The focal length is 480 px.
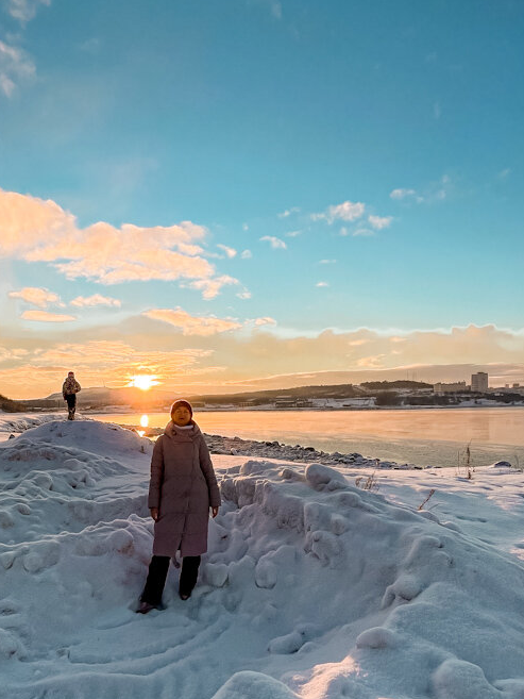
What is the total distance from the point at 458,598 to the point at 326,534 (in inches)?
48.2

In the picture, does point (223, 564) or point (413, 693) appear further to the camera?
point (223, 564)

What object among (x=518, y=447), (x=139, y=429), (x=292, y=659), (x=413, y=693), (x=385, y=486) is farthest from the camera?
(x=139, y=429)

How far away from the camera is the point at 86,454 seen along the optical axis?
7.95 metres

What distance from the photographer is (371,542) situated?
383 cm

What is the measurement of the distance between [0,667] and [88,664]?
1.96 ft

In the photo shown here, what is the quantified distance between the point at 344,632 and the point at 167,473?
2.11m

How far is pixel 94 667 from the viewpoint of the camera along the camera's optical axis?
9.60ft

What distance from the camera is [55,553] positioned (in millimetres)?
4293

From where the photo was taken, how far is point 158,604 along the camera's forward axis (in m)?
3.95

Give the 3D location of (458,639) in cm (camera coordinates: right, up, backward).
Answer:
(111, -167, -266)

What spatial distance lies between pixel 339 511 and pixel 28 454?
5.71m

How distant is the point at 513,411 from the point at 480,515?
5092 cm

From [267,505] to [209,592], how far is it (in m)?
1.08

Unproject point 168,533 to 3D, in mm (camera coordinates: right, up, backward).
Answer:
(-877, -1741, -4193)

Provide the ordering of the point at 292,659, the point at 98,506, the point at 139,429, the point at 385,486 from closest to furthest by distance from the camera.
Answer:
the point at 292,659
the point at 98,506
the point at 385,486
the point at 139,429

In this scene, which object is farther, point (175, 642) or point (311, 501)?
point (311, 501)

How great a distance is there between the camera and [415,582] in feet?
10.6

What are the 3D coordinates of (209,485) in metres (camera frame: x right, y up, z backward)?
(-0.52, -1.38, -4.55)

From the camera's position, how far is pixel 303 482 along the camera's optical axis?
16.5 ft

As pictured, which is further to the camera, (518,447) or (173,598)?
(518,447)

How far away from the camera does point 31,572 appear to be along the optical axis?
401 centimetres

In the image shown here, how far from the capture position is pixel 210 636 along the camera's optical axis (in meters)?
3.40
